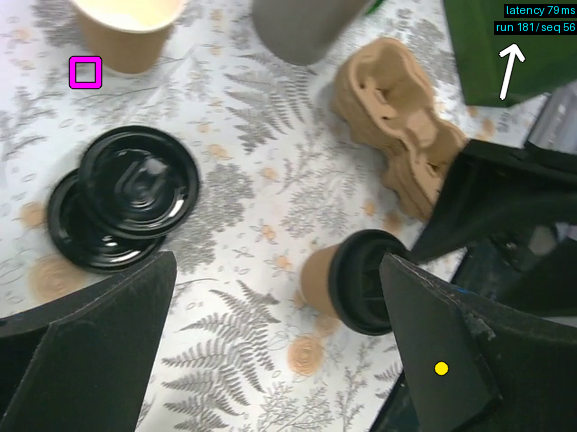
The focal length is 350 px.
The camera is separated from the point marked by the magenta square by 31.4 centimetres.
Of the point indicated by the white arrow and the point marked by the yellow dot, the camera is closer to the point marked by the yellow dot.
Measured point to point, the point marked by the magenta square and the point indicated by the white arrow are 50.8 centimetres apart.
